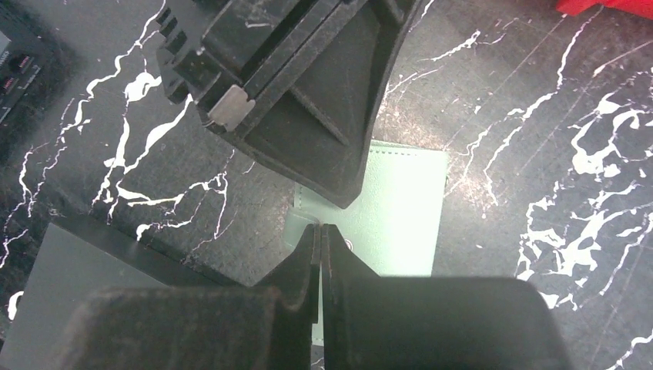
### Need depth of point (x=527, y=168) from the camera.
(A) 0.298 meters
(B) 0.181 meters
B

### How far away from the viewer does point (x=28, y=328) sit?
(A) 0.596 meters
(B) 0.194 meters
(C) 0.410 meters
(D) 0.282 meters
B

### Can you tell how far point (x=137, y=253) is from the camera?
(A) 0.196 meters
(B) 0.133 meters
A

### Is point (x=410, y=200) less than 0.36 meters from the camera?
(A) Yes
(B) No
A

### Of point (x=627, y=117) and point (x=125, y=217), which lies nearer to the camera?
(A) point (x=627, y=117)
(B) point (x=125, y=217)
A

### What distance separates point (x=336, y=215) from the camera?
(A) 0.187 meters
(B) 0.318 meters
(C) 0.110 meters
A

